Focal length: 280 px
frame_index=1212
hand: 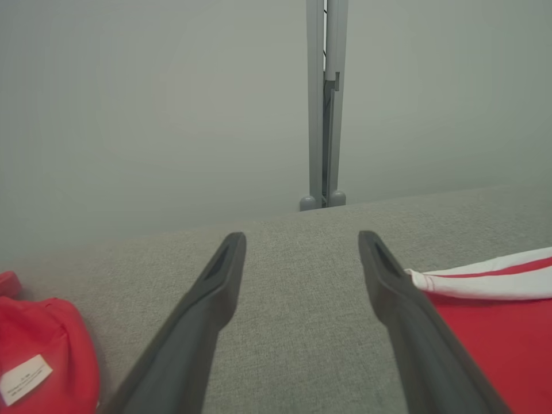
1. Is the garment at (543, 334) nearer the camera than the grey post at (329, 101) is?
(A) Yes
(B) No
A
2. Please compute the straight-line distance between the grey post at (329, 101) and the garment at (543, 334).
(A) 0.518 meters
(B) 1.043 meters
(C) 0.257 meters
A
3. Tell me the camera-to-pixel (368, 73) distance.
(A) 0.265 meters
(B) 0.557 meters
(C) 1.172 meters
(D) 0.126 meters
B
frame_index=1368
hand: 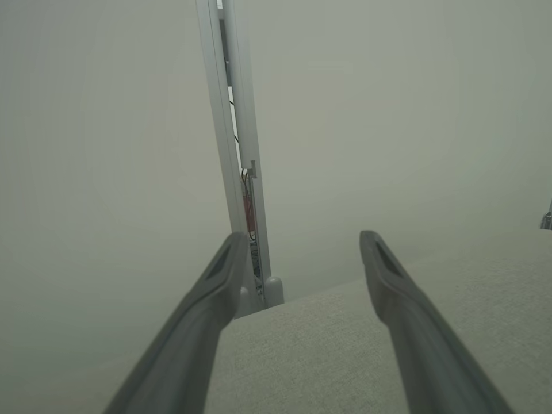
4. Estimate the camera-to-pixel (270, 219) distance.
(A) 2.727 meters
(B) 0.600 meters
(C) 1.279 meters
B
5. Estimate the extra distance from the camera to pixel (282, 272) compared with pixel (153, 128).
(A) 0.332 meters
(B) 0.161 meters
B
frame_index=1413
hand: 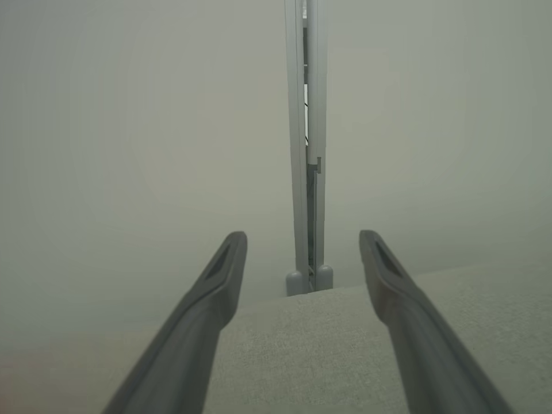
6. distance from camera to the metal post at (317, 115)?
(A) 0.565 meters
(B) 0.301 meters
A
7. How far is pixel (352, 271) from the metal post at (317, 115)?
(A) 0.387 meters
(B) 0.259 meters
A
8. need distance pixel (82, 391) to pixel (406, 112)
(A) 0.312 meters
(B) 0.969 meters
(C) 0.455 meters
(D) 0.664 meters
D
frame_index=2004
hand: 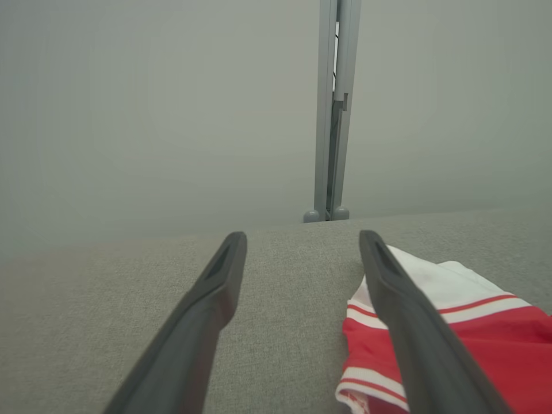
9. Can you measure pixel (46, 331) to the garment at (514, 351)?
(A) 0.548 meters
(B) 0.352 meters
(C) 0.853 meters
B
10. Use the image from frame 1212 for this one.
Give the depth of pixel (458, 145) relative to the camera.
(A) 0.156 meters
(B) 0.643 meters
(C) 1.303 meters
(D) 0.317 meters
B
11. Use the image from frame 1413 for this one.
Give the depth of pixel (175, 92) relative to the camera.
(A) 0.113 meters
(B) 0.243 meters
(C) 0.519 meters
C
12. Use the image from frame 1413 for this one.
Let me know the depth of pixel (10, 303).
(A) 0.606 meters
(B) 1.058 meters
A
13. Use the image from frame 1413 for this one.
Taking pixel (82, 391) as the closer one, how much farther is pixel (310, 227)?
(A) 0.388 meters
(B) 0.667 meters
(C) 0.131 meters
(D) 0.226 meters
A
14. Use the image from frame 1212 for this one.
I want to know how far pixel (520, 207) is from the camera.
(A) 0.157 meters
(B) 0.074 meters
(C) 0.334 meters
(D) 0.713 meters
C
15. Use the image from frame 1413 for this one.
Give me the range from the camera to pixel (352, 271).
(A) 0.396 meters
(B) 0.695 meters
B
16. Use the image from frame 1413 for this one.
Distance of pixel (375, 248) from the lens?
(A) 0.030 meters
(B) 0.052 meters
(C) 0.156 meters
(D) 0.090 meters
D
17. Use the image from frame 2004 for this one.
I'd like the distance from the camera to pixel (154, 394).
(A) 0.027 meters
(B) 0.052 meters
B
